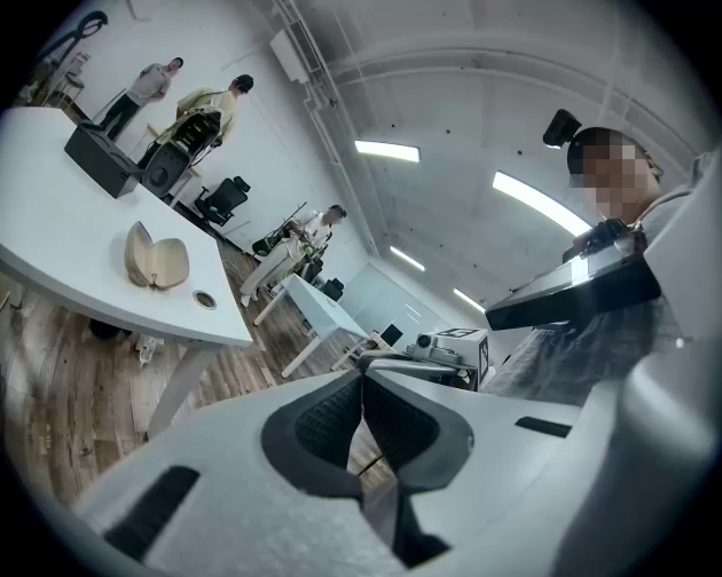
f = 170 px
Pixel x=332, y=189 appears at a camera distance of 12.8 feet.
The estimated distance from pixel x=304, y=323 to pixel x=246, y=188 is 8.8 feet.
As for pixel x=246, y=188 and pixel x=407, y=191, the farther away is pixel x=407, y=191.
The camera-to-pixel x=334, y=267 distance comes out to 17.6 feet.
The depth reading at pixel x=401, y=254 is 15.4 feet.
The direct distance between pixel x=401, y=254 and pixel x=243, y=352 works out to 14.0 feet.
